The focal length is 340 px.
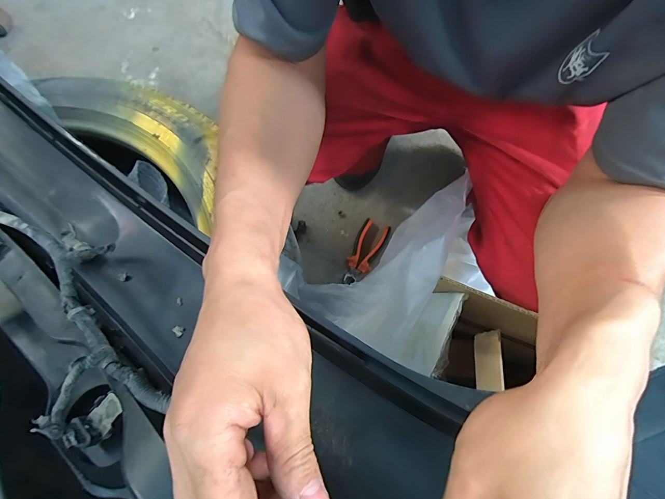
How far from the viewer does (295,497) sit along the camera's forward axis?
0.159 metres

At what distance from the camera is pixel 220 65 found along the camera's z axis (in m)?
0.901

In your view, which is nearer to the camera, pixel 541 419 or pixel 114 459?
pixel 541 419

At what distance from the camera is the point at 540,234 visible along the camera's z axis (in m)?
0.309

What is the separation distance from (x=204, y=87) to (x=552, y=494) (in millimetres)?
987

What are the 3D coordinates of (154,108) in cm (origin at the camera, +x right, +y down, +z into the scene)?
(-26.8, -21.2, 50.5)

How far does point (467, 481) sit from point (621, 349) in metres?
0.103

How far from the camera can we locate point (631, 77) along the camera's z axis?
23.8 cm

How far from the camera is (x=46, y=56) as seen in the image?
0.852m

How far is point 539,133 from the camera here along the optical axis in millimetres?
415

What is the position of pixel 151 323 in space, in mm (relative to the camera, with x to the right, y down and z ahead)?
(-216, 89, 402)

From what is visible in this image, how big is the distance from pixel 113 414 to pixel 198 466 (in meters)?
0.267

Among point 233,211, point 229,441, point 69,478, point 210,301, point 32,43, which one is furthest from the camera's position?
point 32,43

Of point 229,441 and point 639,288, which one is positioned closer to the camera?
point 229,441

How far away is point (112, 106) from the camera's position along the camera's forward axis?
51.1cm

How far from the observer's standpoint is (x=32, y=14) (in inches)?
34.89

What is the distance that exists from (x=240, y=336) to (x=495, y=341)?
32.1 cm

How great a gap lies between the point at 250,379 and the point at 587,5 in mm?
309

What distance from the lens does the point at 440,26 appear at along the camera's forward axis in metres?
0.281

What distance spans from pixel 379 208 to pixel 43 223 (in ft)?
1.909

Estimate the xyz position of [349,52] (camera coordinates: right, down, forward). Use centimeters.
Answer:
(2.2, -25.1, 42.8)

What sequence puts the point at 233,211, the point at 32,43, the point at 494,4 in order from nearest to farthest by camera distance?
the point at 233,211 → the point at 494,4 → the point at 32,43

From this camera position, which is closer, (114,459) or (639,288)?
(639,288)
